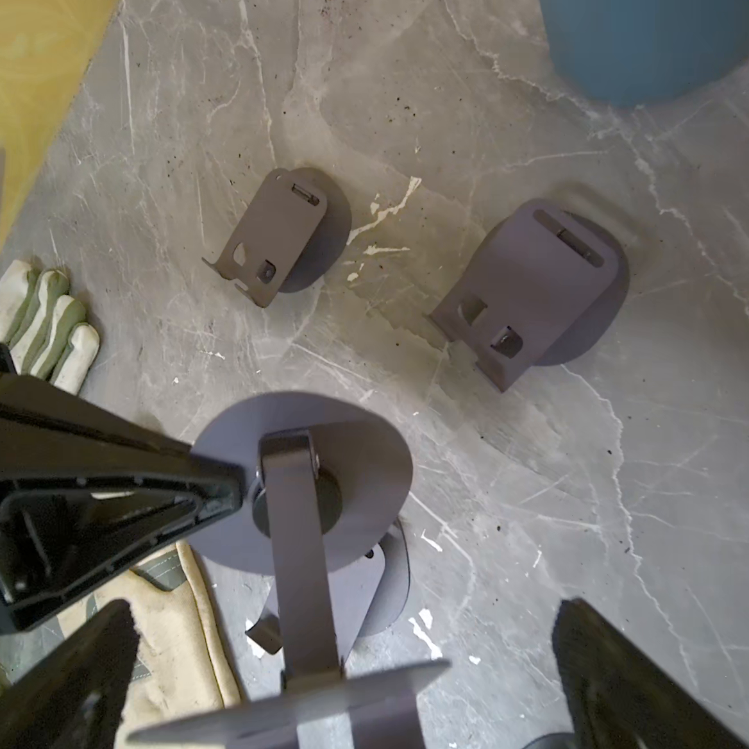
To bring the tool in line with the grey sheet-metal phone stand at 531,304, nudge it right.
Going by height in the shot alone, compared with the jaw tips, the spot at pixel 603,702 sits lower.
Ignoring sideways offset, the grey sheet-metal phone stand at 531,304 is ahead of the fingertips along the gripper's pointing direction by 16 centimeters.
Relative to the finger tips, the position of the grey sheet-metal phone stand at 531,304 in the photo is higher.
